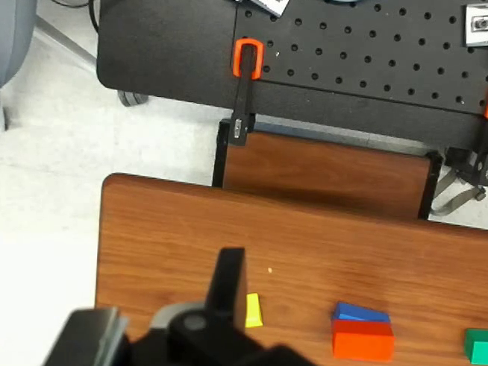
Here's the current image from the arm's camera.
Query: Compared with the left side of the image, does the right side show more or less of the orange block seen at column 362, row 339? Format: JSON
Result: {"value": "more"}
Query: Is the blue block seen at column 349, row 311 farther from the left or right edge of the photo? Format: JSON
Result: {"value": "left"}
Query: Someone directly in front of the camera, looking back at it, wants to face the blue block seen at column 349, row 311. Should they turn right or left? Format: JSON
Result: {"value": "left"}
